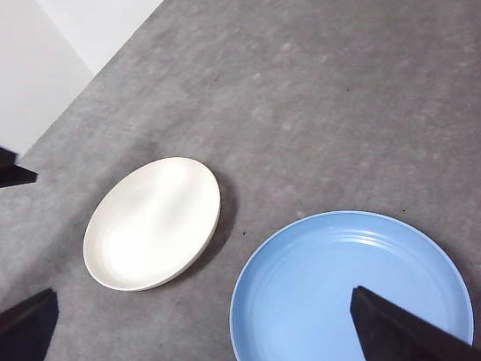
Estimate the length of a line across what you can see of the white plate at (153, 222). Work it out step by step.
True size: about 19.6 cm
Edges: (96, 281), (209, 169)
Size in pixels = sqrt((209 - 96)^2 + (281 - 169)^2) = 159 px
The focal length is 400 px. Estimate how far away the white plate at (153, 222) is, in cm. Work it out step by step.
Distance from the camera = focal length * true size / size in pixels = 400 * 19.6 / 159 = 49.3 cm
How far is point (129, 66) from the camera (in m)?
0.819
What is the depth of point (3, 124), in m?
1.315
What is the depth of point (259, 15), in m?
0.713
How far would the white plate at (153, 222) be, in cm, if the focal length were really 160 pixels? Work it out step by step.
Distance from the camera = focal length * true size / size in pixels = 160 * 19.6 / 159 = 19.7 cm
